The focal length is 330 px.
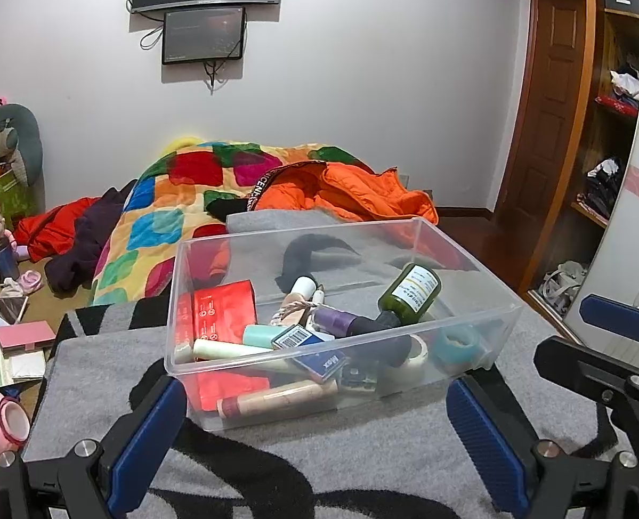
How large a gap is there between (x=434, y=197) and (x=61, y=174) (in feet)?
8.01

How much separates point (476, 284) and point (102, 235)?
900 mm

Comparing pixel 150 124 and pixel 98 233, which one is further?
pixel 150 124

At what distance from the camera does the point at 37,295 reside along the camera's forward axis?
0.68m

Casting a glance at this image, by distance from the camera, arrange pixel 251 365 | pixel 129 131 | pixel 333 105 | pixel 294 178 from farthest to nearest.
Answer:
pixel 333 105
pixel 129 131
pixel 294 178
pixel 251 365

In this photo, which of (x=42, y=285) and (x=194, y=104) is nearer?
(x=42, y=285)

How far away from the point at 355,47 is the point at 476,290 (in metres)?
1.76

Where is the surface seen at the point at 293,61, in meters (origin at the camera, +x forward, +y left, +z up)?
(1.510, 0.132, 1.060)

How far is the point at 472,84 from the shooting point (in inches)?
71.99

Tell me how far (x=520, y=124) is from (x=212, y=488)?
260.3 cm

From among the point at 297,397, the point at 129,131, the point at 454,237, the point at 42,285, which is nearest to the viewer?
the point at 297,397

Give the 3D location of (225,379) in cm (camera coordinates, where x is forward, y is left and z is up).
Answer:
(17.0, 5.3, -6.7)

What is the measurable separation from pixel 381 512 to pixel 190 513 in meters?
0.11

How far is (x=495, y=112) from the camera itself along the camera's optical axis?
1987 mm

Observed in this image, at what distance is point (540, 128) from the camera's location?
174.5 centimetres

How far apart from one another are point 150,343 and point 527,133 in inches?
98.63

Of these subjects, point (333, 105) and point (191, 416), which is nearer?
point (191, 416)

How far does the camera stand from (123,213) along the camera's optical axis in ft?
2.30

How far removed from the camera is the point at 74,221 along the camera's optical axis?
81.1 cm

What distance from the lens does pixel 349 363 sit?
0.19 metres

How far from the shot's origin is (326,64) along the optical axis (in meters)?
1.57

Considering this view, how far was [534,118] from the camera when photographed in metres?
1.78

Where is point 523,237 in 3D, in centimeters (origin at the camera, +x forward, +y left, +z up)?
(205.9, -148.3, 19.0)
